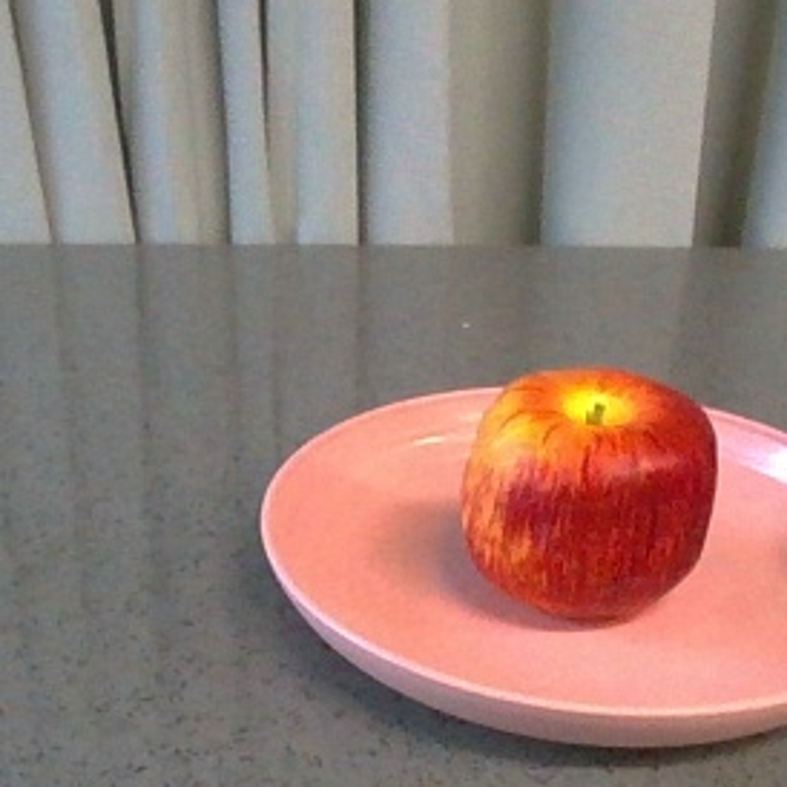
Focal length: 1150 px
Suppose a sheet of paper hides the photo's left half. Would most of the apple be hidden? no
If you stood beside the camera facing the same way as the lens, which side is the apple on, left or right? right
